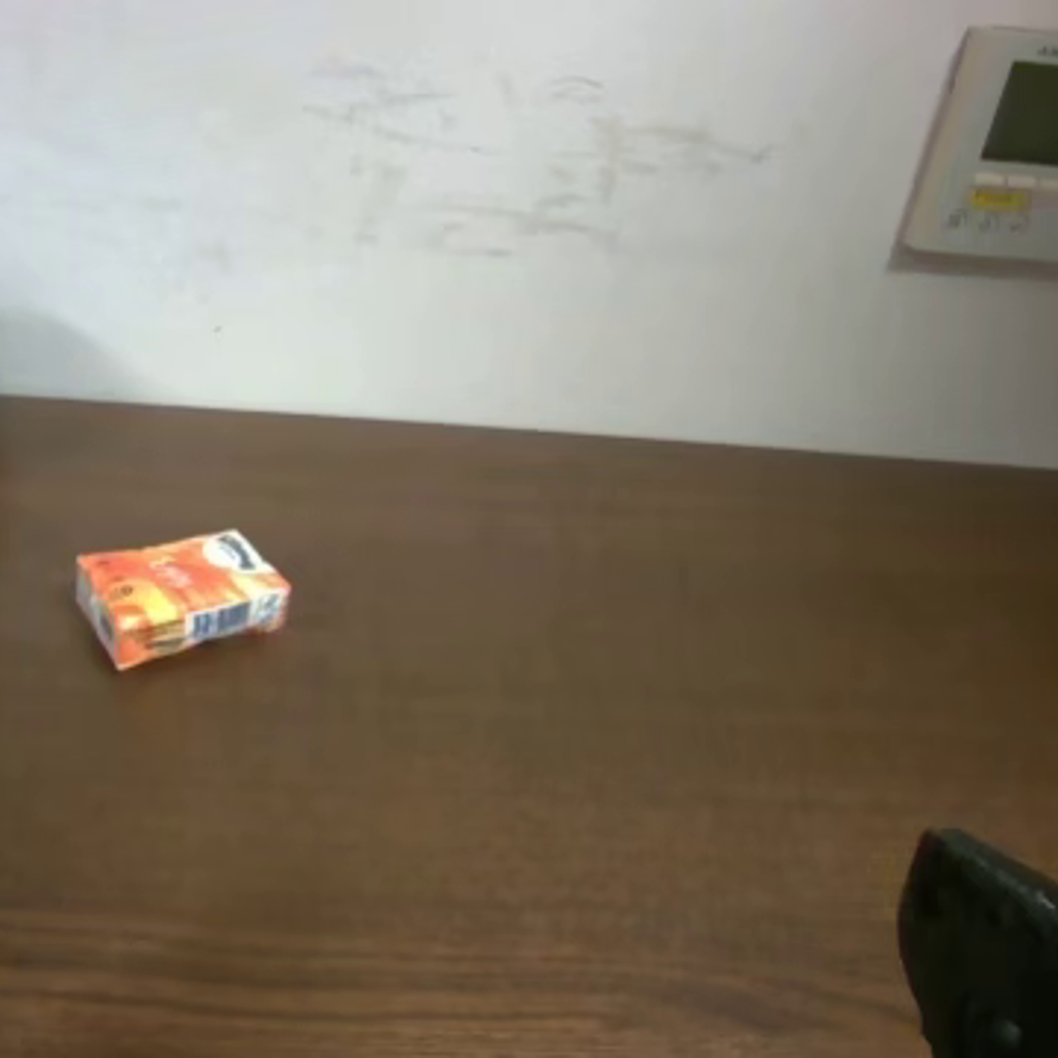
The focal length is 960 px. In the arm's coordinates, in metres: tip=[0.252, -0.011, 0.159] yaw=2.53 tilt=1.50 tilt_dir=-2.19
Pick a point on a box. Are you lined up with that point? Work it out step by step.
Box: at (183, 598)
Spot straight below the gripper: below the image
Offset right in the image ≈ -0.091 m
Offset up in the image ≈ 0.257 m
Image right, in the arm's axes = (cos(yaw), sin(yaw)) = (cos(2.53), sin(2.53)) = (-0.819, 0.574)
Image up, in the arm's axes = (-sin(yaw), cos(yaw)) = (-0.574, -0.819)
Move = offset right × image right + offset up × image up = -0.091 × (-0.819, 0.574) + 0.257 × (-0.574, -0.819) = (-0.073, -0.263) m
Goal = tip + move = (0.252, -0.011) + (-0.073, -0.263) = (0.179, -0.274) m
Distance to move = √((-0.073)² + (-0.263)²) = 0.273 m
Lined up (within 0.02 m)? 0.273 ≥ 0.02, so no
